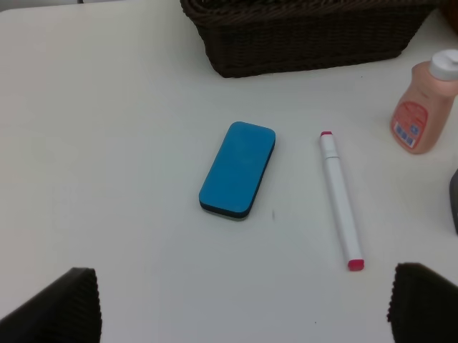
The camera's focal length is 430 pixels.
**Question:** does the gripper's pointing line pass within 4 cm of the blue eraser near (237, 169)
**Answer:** no

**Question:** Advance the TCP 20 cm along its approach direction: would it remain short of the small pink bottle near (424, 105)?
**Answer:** yes

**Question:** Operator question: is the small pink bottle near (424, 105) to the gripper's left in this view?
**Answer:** no

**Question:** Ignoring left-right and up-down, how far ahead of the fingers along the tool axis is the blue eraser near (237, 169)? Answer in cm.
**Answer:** Looks like 28.1 cm.

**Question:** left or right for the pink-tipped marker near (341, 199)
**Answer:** Right, I think.

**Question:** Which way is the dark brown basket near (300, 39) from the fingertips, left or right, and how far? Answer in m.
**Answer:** 0.072 m right or so.

